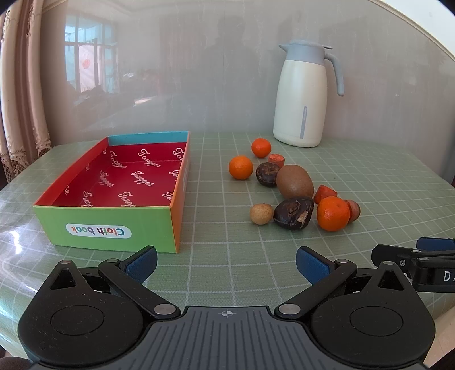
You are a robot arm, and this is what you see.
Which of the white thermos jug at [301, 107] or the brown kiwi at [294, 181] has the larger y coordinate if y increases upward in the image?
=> the white thermos jug
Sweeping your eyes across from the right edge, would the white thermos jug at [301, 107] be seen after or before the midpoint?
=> before
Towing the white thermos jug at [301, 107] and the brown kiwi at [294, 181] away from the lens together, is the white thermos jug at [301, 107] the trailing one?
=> no
